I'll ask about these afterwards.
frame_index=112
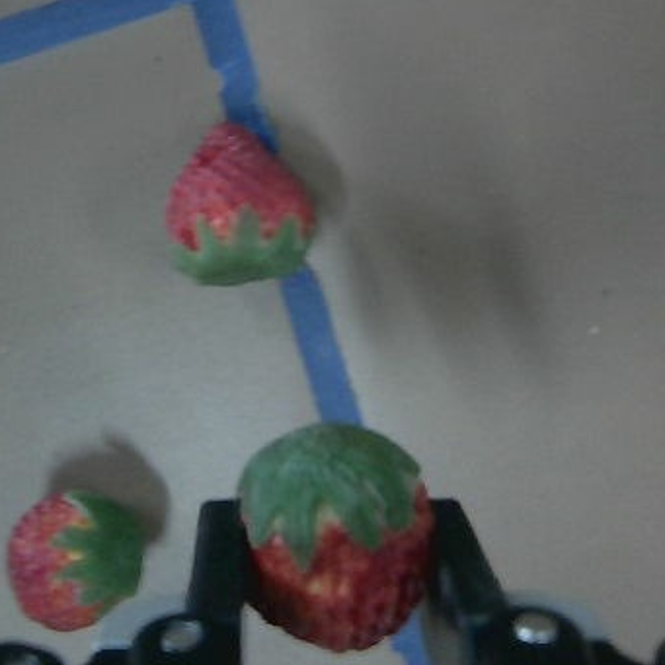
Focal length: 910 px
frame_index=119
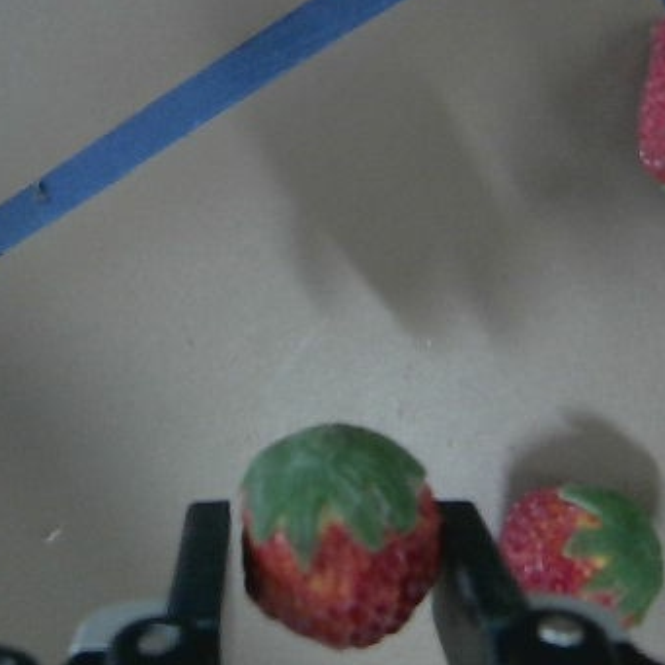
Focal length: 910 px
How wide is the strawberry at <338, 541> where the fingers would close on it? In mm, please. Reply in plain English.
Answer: Edge to edge, the strawberry at <338, 541> spans 31 mm.
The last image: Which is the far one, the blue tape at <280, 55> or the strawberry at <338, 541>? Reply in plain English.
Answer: Comparing the blue tape at <280, 55> with the strawberry at <338, 541>, the object at greater depth is the blue tape.
